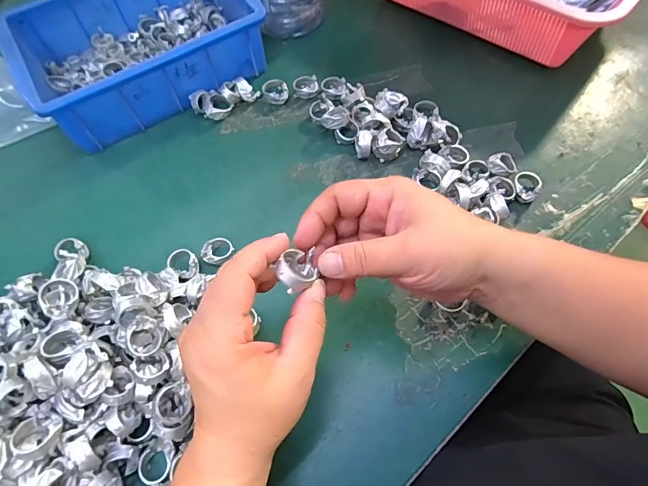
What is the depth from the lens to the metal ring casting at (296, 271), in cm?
23.1
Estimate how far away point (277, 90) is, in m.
0.434
